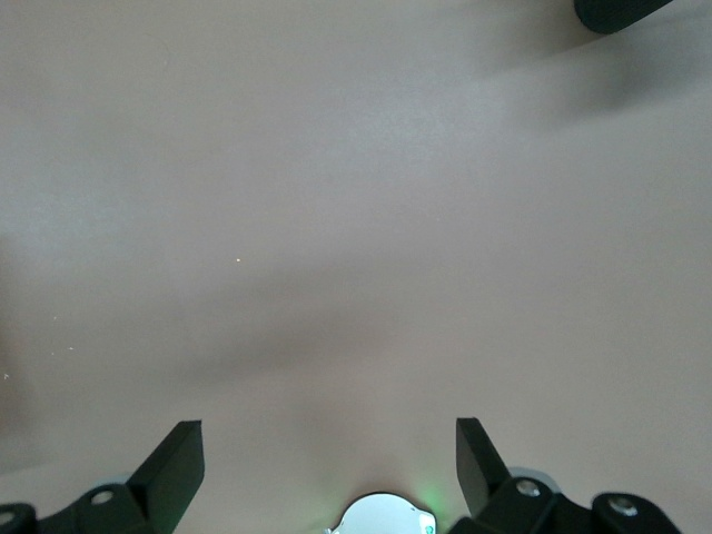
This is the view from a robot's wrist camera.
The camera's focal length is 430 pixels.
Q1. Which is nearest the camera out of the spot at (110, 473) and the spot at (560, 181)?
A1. spot at (560, 181)

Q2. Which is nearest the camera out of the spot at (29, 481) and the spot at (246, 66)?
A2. spot at (246, 66)

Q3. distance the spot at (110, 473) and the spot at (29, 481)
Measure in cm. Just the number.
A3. 14.2

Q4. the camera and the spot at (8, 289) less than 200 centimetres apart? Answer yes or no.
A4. yes

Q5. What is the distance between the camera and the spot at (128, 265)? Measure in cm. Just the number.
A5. 66.8

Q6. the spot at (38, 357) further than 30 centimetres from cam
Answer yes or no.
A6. yes

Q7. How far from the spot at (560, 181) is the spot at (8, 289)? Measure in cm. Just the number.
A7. 87.1

